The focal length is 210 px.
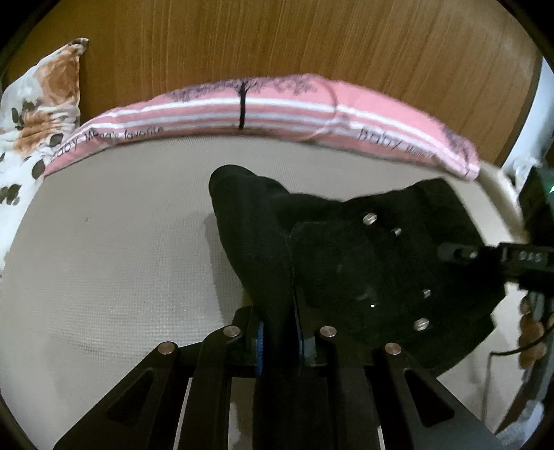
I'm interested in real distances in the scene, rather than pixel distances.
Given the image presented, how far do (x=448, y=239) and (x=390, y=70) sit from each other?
45.7 cm

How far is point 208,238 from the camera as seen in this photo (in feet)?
0.66

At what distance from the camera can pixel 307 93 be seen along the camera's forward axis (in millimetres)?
273

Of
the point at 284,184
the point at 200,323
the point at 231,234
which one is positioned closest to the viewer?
the point at 231,234

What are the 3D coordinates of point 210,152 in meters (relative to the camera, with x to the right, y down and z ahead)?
(-0.094, -0.115, 0.274)

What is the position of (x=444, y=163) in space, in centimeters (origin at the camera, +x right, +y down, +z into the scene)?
(39.1, -16.6, 36.8)

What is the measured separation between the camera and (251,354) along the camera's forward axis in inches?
2.71

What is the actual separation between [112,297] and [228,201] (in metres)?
0.14

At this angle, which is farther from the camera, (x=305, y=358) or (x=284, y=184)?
(x=284, y=184)

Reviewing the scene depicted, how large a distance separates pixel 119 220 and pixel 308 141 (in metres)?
0.30

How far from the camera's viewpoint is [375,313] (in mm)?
135

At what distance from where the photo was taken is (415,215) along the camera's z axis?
172 mm

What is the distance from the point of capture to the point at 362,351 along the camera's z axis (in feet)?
0.21

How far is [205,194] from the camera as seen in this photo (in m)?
0.23

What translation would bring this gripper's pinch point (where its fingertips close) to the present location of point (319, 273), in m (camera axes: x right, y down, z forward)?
(0.029, -0.007, 0.014)

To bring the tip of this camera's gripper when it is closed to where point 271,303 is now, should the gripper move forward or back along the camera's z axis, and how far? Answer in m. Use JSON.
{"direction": "back", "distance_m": 0.025}

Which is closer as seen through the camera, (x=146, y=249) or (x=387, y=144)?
(x=146, y=249)

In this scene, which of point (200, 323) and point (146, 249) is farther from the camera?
point (146, 249)

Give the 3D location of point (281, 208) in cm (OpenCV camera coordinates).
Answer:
(0.3, -1.9, 15.9)

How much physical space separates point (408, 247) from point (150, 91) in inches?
21.89

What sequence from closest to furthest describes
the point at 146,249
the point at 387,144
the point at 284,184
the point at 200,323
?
the point at 200,323 < the point at 146,249 < the point at 284,184 < the point at 387,144

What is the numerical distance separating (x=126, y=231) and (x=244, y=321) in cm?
18.4

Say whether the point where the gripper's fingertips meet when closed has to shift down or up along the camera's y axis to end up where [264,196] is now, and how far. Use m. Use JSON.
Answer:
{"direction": "up", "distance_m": 0.063}

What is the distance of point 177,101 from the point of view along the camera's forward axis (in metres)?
0.24

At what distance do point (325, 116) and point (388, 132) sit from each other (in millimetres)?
124

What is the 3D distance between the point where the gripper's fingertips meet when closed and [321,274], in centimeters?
3.4

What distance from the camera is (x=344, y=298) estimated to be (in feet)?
0.46
